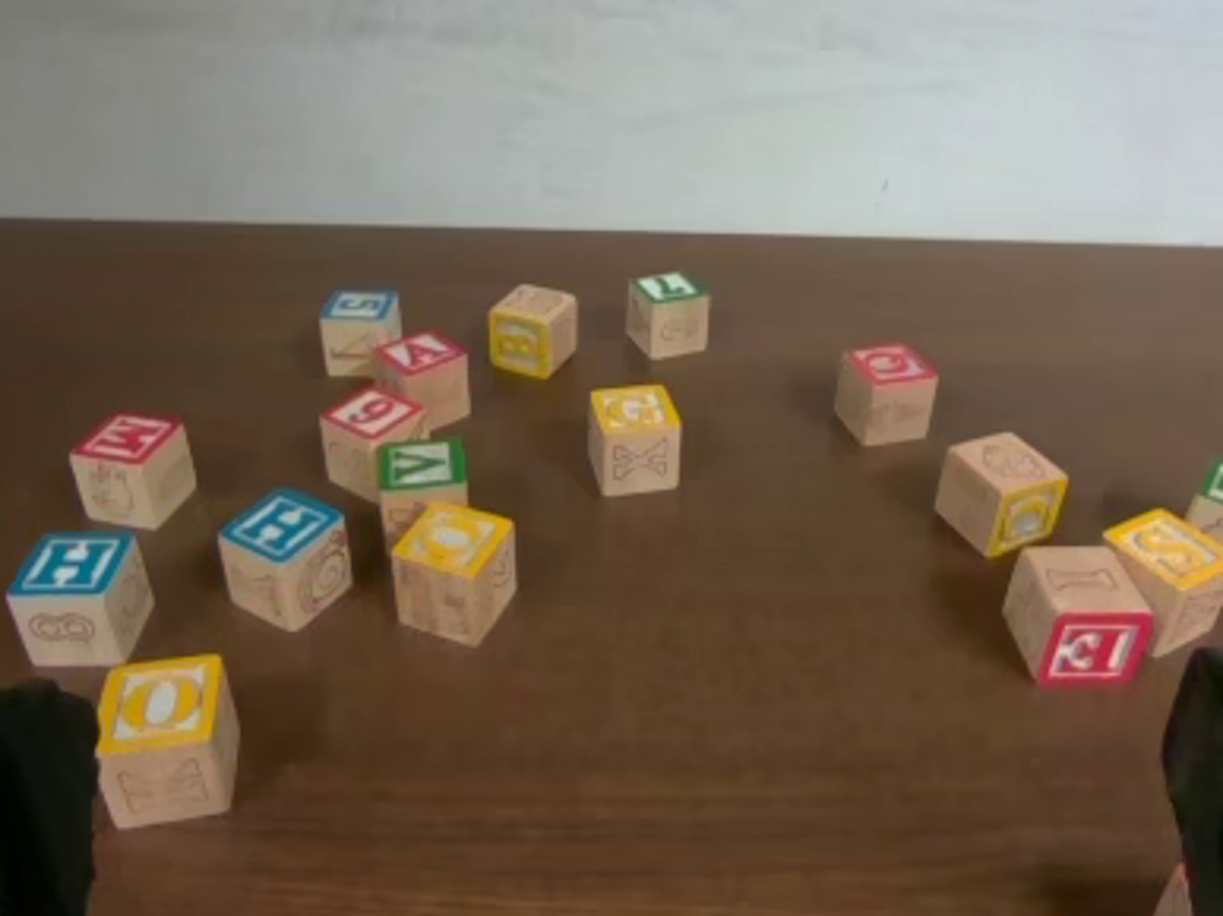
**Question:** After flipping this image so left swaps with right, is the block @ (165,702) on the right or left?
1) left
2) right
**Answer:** 2

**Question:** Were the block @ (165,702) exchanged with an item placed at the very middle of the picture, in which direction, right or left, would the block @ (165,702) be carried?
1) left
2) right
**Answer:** 2

